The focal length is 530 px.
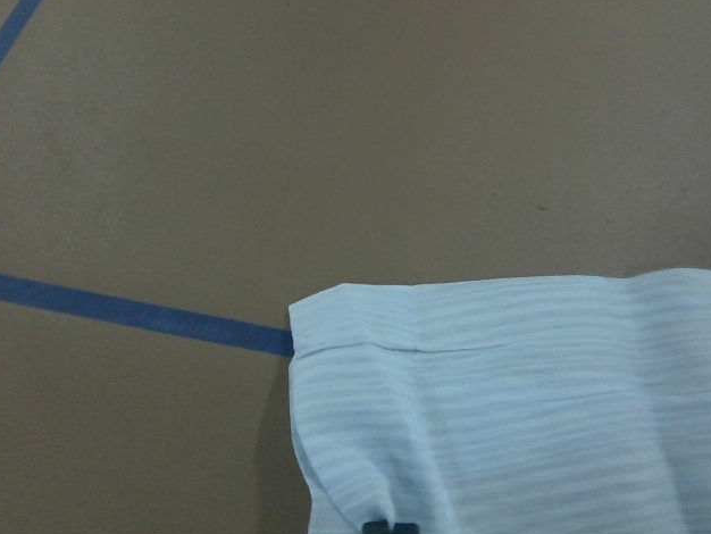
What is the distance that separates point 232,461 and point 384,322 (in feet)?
0.234

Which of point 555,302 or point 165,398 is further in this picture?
point 555,302

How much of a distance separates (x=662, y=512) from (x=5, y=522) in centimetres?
21.1

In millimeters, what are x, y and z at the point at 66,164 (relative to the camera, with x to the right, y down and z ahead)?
(-120, -43, 219)

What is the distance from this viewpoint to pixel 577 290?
0.680ft

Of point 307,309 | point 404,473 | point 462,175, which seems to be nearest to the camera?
point 404,473

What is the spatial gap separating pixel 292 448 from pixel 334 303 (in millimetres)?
53

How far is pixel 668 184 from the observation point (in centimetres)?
23.3

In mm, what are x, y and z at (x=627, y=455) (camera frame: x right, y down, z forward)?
(93, 64, 180)

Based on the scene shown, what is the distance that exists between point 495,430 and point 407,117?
139 mm

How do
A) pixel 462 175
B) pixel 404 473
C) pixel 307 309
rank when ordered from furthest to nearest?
pixel 462 175, pixel 307 309, pixel 404 473

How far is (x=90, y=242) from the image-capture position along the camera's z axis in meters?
0.205

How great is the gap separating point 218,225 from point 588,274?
14.9 centimetres

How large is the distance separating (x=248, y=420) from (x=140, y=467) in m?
0.037

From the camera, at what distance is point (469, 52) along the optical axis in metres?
0.259

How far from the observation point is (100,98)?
23.5cm

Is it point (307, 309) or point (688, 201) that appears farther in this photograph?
point (688, 201)

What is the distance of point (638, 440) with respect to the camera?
0.182 meters

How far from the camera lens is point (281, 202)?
217mm

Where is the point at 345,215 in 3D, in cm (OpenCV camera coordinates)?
(-0.4, -2.1, 21.7)

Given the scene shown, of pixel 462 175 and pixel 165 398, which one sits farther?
pixel 462 175

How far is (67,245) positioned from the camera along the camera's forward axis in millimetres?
204

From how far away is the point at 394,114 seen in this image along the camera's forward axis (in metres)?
0.240
